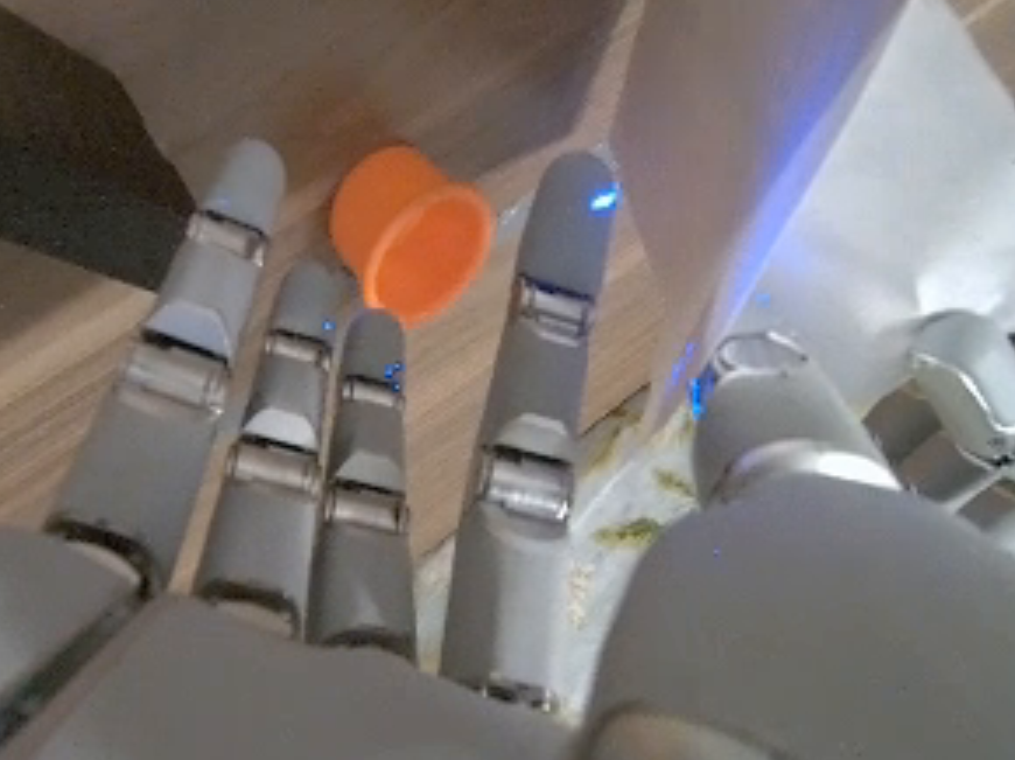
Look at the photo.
<question>Would a ruler show the orange cup as wider than 7.6cm?
1) Yes
2) No</question>
<answer>2)</answer>
